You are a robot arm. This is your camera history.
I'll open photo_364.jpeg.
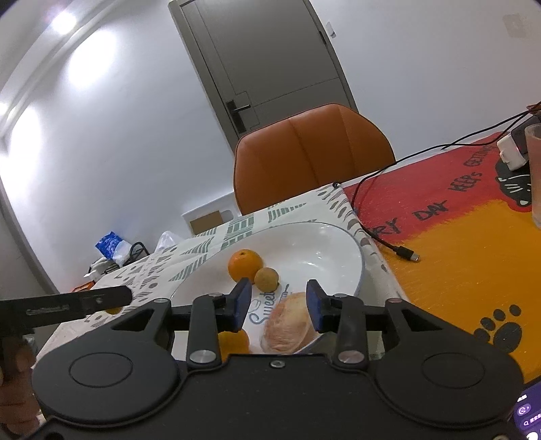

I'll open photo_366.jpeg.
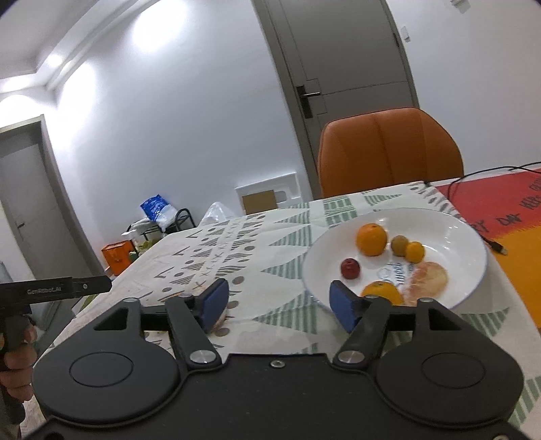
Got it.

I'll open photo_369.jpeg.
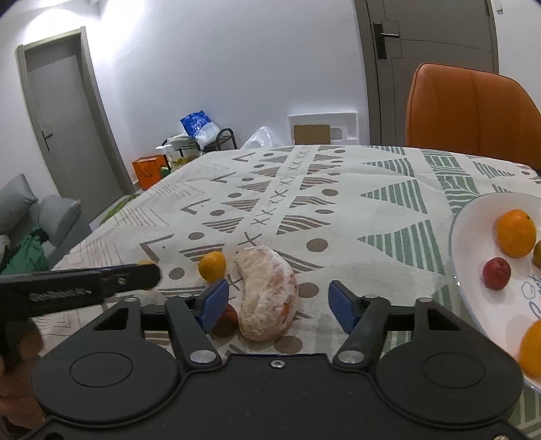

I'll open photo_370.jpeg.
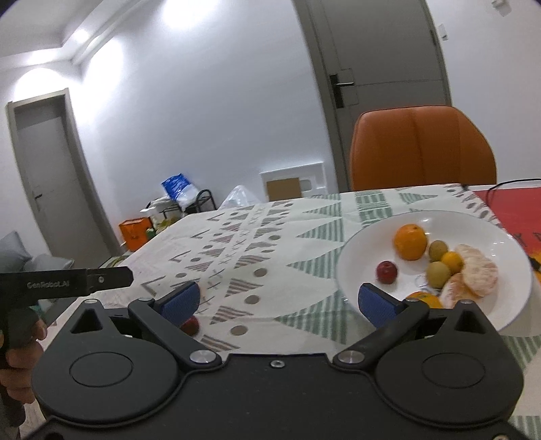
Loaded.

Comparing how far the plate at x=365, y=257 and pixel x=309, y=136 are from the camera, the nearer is the plate at x=365, y=257.
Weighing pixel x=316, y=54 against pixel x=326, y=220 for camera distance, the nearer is pixel x=326, y=220.
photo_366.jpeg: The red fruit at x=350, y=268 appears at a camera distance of 27.5 centimetres.
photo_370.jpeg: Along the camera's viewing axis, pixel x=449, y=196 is 38.0 centimetres out.
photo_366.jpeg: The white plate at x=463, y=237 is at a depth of 23.2 centimetres.
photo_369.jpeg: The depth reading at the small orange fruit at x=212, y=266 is 20.6 centimetres.
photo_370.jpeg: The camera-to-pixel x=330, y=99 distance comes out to 147.5 centimetres.
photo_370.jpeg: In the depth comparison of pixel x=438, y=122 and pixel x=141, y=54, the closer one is pixel x=438, y=122.
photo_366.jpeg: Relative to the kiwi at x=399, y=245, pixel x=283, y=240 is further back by 14.6 centimetres.
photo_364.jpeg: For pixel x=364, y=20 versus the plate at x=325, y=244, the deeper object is pixel x=364, y=20.
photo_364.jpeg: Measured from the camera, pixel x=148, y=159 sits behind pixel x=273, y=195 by 91.7 centimetres.
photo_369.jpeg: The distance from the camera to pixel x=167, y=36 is 146.7 centimetres.
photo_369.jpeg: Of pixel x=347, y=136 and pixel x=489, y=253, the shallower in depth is pixel x=489, y=253.
